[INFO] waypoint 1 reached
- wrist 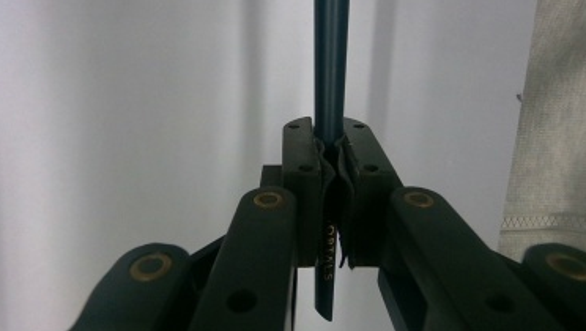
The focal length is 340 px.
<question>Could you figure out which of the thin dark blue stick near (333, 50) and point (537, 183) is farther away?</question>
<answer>Point (537, 183), I'd say.</answer>
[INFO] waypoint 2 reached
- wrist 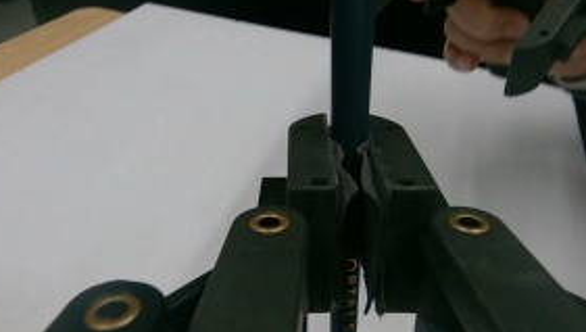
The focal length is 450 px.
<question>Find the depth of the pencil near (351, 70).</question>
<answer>It's roughly 9.4cm from the lens.</answer>
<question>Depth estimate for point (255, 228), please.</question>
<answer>Close to 7.5cm.</answer>
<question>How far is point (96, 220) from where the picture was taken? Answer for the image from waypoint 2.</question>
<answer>Close to 28.7cm.</answer>
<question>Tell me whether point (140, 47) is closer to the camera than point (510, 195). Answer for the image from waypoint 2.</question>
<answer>No</answer>
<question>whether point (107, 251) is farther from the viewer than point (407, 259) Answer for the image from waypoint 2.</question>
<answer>Yes</answer>
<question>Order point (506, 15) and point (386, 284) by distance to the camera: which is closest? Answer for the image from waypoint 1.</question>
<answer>Point (386, 284).</answer>
